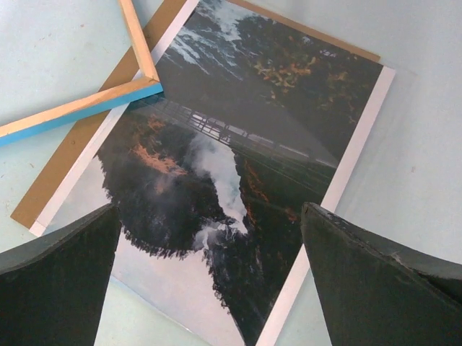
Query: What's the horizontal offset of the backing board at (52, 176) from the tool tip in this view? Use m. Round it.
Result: Something like 0.19 m to the left.
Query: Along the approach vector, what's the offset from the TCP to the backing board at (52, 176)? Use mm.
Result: Roughly 154 mm.
